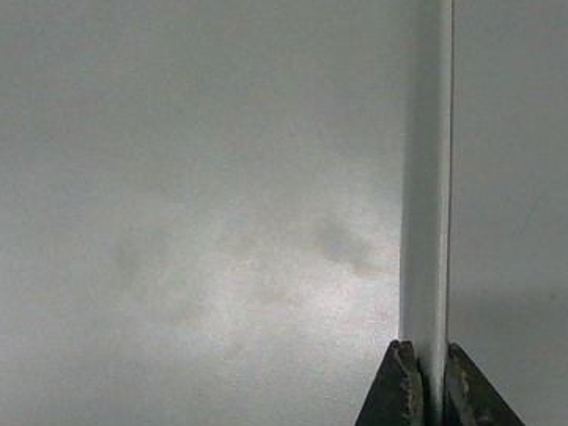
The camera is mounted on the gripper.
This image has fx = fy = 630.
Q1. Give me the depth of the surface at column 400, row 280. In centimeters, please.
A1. 10.9

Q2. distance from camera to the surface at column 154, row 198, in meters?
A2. 0.132

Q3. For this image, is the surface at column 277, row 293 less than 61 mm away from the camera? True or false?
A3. false

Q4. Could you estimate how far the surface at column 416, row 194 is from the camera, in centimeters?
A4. 11.7

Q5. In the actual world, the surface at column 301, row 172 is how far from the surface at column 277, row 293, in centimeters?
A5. 2.4

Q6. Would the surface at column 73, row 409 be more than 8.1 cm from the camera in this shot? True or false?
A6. true

